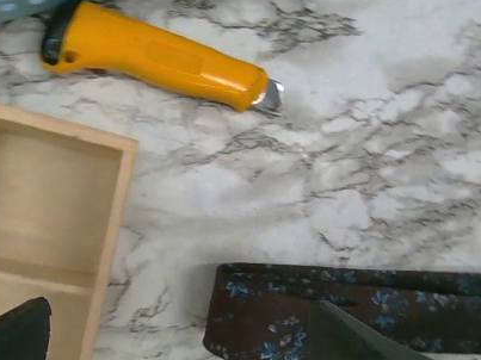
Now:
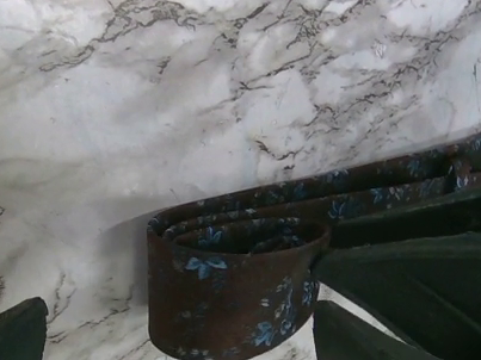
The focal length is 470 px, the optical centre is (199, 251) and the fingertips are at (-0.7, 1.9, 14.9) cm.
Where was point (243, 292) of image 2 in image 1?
[257, 315]
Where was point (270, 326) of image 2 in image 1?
[274, 348]
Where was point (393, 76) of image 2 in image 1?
[447, 209]
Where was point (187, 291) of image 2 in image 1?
[222, 303]
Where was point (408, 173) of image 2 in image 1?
[457, 287]
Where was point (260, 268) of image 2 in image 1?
[272, 302]
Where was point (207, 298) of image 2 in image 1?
[232, 311]
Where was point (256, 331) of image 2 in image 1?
[262, 347]
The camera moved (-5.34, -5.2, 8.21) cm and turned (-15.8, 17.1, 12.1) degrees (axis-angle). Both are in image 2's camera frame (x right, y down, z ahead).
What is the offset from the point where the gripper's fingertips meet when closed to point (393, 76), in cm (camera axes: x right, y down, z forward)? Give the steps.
Same point in image 1: (447, 209)
Lens distortion: small
With the camera's turn undone = (447, 209) rotated by (15.8, -17.1, -12.1) degrees = (273, 46)
Shift in x = 273 − 393 = -120 px
Pixels from centre = 273 − 199 = 74 px
Depth = (focal length × move right − pixels from centre × move ahead) / shift = (470 × (-5.34) − 74 × 8.21) / (-120) = (-2509.8 − 607.54) / (-120) = -3117.34 / (-120) = 26.0 cm
Right of the camera = (x − centre x) × depth / focal length = (393 − 199) × 26.0 / 470 = 10.7 cm
Down from the camera = (y − centre y) × depth / focal length = (76 − 251) × 26.0 / 470 = -9.7 cm
Offset = (right, down, depth) − fingertips = (10.7, -9.7, 26.0) − (-0.7, 1.9, 14.9) = (11.4, -11.6, 11.1) cm
Between the fingers? no
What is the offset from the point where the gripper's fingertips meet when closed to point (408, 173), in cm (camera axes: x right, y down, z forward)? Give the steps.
Same point in image 1: (457, 287)
Lens distortion: small
With the camera's turn undone = (457, 287) rotated by (15.8, -17.1, -12.1) degrees = (289, 122)
Shift in x = 289 − 408 = -119 px
Pixels from centre = 289 − 199 = 90 px
Depth = (focal length × move right − pixels from centre × move ahead) / shift = (470 × (-5.34) − 90 × 8.21) / (-119) = (-2509.8 − 738.9) / (-119) = -3248.7 / (-119) = 27.3 cm
Right of the camera ≈ 12.3 cm
Down from the camera ≈ -4.6 cm
Offset = (right, down, depth) − fingertips = (12.3, -4.6, 27.3) − (-0.7, 1.9, 14.9) = (13.0, -6.5, 12.4) cm
Between the fingers? no
